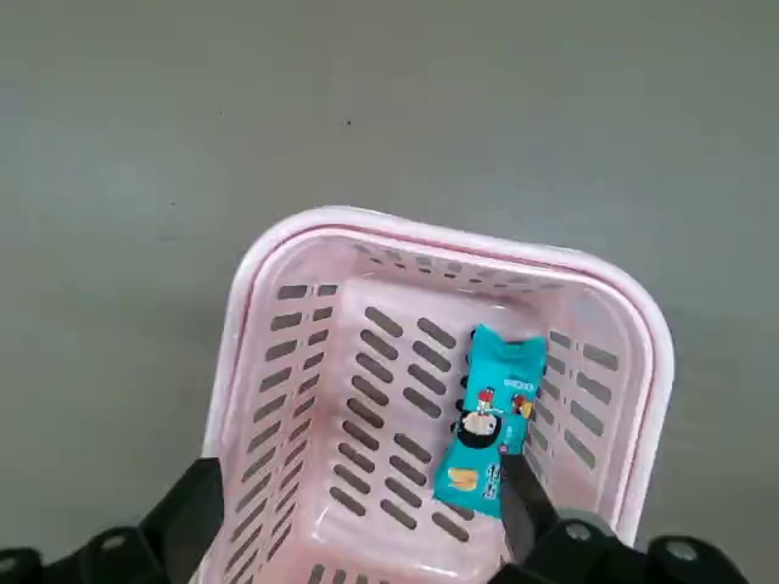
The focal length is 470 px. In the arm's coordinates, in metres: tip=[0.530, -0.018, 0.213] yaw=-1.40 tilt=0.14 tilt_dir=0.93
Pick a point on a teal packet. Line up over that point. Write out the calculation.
Teal packet: pixel (489, 421)
Where the gripper would land: (407, 361)
Offset right in the picture ≈ 0.059 m
Offset up in the picture ≈ -0.036 m
Picture right, in the arm's axes = (cos(yaw), sin(yaw)) = (cos(-1.40), sin(-1.40)) = (0.170, -0.985)
Picture up, in the arm's axes = (-sin(yaw), cos(yaw)) = (0.985, 0.170)
Move = offset right × picture right + offset up × picture up = 0.059 × (0.170, -0.985) + (-0.036) × (0.985, 0.170) = (-0.025, -0.064) m
Goal = tip + move = (0.530, -0.018) + (-0.025, -0.064) = (0.505, -0.082) m
Distance to move = √((-0.025)² + (-0.064)²) = 0.069 m
Lined up to begin with (within 0.02 m)? 0.069 ≥ 0.02, so no
